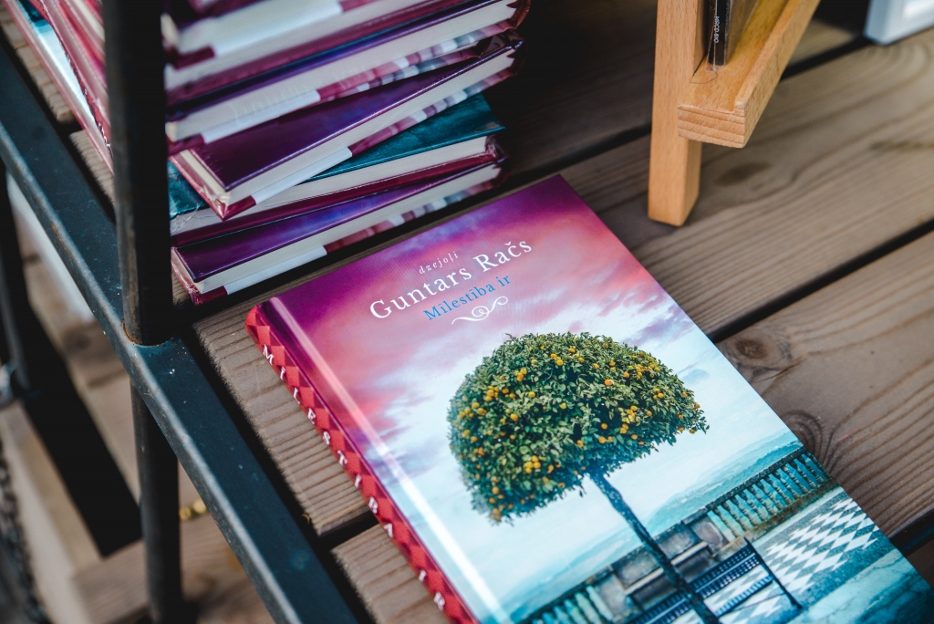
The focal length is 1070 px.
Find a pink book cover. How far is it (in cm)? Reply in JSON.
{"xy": [343, 242], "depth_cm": 45.2}
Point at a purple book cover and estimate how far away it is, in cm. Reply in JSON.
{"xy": [316, 126], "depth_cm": 40.3}
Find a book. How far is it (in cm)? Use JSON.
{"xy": [334, 130], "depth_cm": 40.4}
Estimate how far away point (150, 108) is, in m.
0.337
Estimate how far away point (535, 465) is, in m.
0.374
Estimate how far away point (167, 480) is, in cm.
47.6
